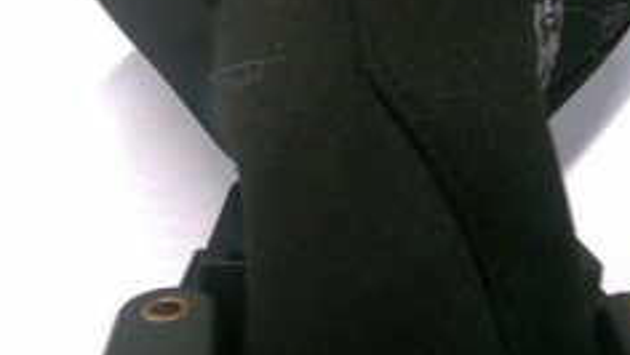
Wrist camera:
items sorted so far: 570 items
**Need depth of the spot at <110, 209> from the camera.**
It's roughly 13.0 cm from the lens.

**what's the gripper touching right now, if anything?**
it looks to be up against a dark piece of fabric with a stitched seam.

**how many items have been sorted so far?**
570 items have been sorted so far.

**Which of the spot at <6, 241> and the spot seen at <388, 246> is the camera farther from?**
Farther: the spot at <6, 241>

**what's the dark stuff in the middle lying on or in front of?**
it's in front of a plain white surface.

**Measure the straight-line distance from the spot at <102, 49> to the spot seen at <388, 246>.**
I get 10.4 cm.

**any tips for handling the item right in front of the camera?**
it's soft and has loose threads, so grip a good fold of it and lift slowly so nothing snags.

